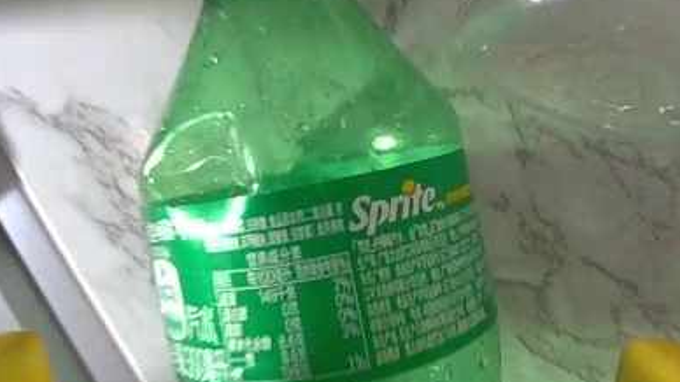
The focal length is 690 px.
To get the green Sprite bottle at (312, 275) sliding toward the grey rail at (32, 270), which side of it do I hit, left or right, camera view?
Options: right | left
right
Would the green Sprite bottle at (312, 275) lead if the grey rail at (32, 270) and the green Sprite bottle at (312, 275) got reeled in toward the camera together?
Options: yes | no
yes
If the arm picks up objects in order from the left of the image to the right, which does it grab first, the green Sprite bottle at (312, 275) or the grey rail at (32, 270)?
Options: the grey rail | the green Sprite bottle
the grey rail
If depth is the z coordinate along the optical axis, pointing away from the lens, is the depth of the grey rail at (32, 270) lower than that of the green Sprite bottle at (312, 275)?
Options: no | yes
no
